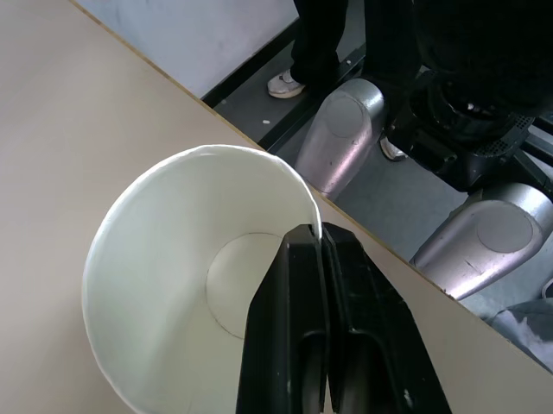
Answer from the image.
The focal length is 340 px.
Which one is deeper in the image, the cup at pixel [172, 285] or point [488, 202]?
Point [488, 202].
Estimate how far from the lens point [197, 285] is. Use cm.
14.5 centimetres.
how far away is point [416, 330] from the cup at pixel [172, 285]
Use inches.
3.8 inches.
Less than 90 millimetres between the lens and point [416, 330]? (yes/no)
Yes.
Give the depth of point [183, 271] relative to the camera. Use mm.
138 millimetres.
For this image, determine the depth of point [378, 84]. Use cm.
39.6 centimetres.
